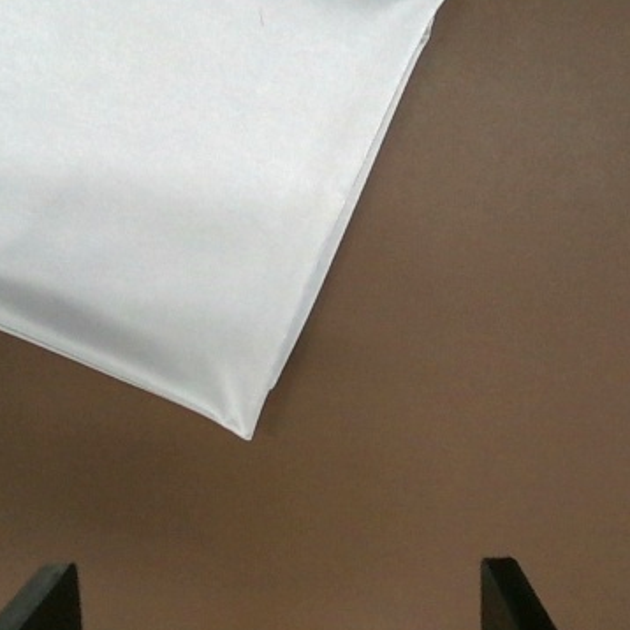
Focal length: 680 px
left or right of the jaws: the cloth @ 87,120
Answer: left
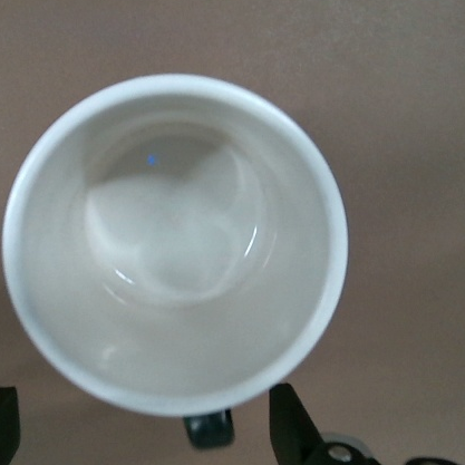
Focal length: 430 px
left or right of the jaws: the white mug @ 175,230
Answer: right
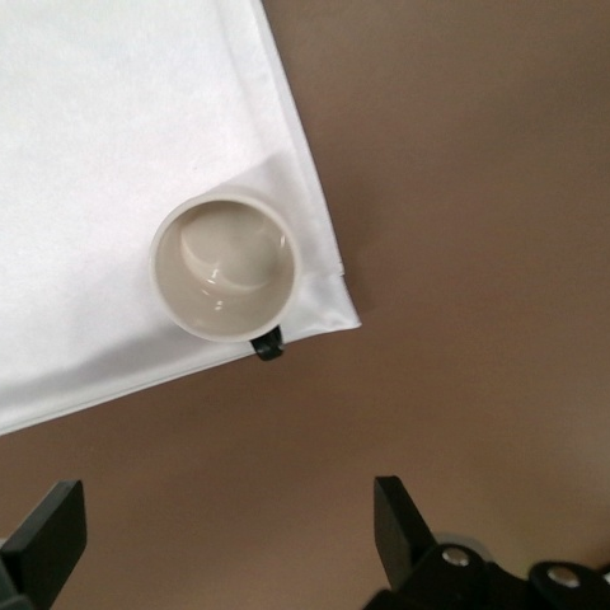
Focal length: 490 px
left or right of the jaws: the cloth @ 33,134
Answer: left
